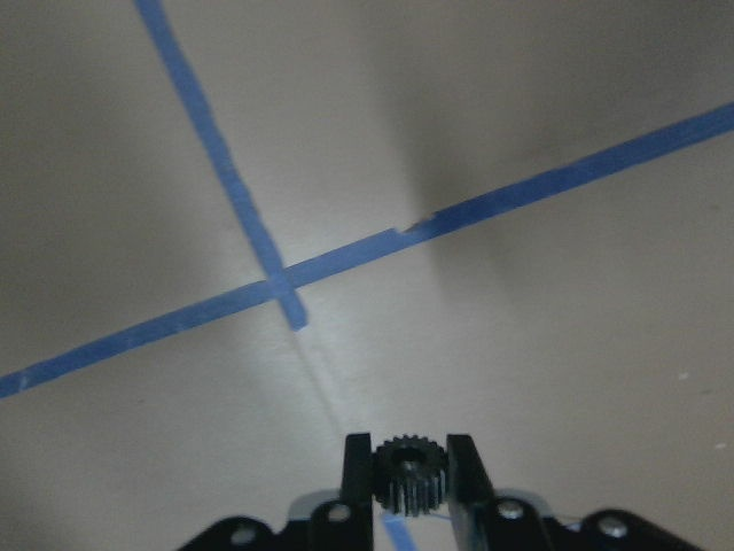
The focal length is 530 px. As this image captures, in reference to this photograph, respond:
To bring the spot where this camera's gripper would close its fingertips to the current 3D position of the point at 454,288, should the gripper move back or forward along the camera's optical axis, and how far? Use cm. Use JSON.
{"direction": "forward", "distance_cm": 6.2}

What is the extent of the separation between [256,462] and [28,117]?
179 millimetres

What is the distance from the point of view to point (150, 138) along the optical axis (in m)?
0.211

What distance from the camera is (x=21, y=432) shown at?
10.16 inches

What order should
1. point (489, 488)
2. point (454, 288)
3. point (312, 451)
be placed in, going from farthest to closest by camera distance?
point (312, 451) > point (454, 288) > point (489, 488)

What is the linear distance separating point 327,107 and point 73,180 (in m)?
0.110

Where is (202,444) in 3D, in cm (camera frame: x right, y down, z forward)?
(-8.2, 8.3, 25.3)

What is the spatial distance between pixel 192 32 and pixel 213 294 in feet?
0.341

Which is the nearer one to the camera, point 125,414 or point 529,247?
point 529,247

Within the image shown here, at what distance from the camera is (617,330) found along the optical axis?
223mm

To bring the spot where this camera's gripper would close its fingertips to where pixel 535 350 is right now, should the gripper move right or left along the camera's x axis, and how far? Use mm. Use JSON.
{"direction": "right", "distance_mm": 58}

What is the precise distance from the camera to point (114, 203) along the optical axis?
0.220m

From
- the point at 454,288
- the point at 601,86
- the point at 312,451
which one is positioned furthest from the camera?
the point at 312,451

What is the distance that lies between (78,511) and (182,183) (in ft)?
0.603

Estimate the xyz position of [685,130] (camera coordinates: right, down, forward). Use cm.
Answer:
(11.7, -5.3, 19.8)

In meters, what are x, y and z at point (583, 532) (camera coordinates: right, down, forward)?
(0.042, 0.052, 0.106)

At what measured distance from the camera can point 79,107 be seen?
0.209m

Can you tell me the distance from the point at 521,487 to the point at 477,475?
136 millimetres

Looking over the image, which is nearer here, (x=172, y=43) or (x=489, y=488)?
(x=489, y=488)

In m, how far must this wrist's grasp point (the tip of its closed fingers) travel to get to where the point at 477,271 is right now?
0.091

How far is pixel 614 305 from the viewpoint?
0.220 metres

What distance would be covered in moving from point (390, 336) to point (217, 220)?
0.088 metres

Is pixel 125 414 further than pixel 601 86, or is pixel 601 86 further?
pixel 125 414

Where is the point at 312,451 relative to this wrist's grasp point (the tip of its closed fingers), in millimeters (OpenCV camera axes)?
(-40, 25, 90)

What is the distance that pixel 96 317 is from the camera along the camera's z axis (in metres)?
0.236

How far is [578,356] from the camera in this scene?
0.228m

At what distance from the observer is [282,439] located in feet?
0.817
